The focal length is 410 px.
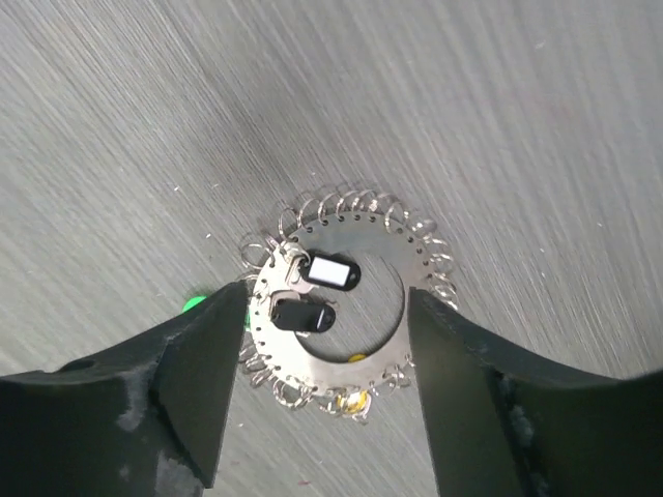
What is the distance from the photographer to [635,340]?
38.6cm

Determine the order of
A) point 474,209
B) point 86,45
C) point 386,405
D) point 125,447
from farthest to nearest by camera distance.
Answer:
point 386,405 → point 474,209 → point 86,45 → point 125,447

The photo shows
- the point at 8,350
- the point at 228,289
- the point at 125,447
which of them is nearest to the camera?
the point at 125,447

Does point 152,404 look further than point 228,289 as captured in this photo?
No

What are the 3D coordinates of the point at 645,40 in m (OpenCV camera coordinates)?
(0.240, -0.159, 0.309)

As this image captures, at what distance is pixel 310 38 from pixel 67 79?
0.138 metres

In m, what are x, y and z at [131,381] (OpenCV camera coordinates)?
(-0.033, 0.022, 0.066)

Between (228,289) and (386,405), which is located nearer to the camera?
(228,289)

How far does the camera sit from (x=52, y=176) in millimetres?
228

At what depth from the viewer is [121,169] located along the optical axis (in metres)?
0.237

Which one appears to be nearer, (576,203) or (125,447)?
(125,447)

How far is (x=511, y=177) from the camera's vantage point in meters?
0.307

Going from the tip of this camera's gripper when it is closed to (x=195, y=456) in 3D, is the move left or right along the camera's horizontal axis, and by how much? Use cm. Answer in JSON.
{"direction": "left", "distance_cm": 3.1}

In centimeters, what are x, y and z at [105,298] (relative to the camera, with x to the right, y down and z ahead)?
(-14.2, 3.2, 25.1)

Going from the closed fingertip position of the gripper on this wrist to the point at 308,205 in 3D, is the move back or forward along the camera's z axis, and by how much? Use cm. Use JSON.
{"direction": "forward", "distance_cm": 12.2}

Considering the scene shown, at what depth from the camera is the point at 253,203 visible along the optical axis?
0.261m

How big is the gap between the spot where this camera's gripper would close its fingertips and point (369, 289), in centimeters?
15.3

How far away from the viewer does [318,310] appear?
0.282 meters

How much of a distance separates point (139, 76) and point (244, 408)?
230 mm

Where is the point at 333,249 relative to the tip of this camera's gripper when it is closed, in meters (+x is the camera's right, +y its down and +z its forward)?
(0.003, -0.017, 0.133)

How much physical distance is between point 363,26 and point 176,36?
112 mm

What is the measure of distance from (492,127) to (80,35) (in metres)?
0.265

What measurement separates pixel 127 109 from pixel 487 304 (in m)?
0.291

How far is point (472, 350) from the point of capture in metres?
0.087

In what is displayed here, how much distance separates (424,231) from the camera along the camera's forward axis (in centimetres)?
29.9

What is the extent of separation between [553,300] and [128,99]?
1.159 ft

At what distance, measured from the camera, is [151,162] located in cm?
24.0
